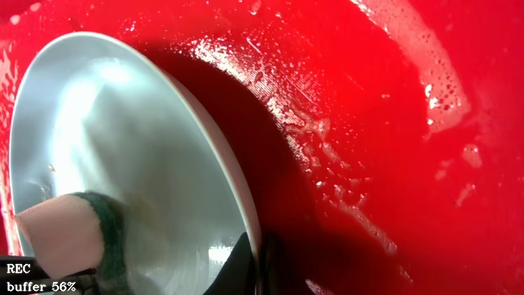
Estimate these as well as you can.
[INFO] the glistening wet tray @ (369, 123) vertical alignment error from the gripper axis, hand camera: Up by 4.6 cm
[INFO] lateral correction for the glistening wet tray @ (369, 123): Right
